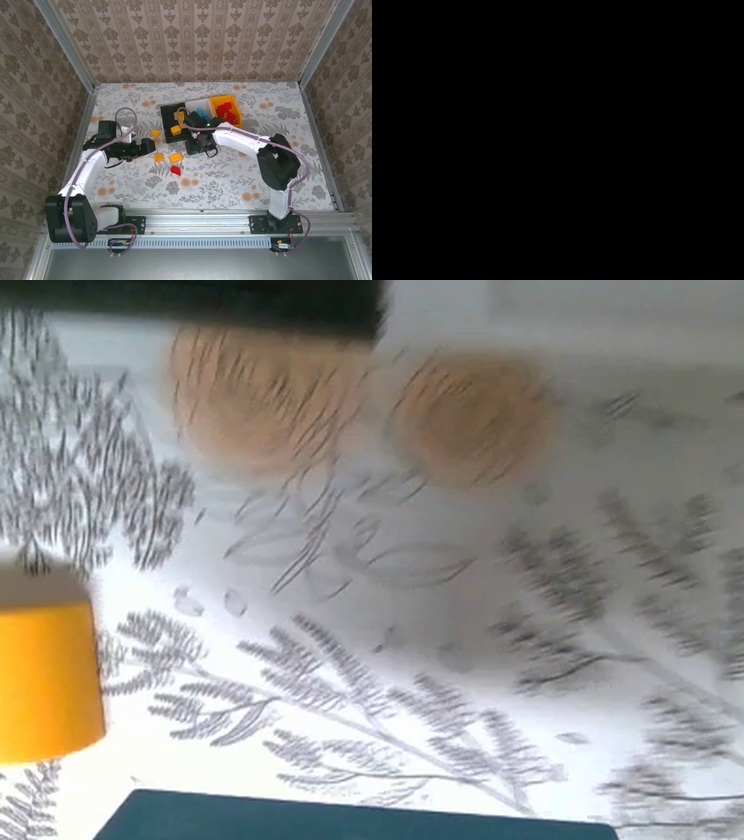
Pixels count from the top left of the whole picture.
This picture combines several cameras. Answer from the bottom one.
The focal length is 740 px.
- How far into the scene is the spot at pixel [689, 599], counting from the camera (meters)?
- roughly 0.148 m
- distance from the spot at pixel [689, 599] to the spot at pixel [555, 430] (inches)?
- roughly 1.7 in
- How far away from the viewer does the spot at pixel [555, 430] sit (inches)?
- roughly 5.8 in
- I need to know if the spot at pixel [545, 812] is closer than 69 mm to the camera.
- nope
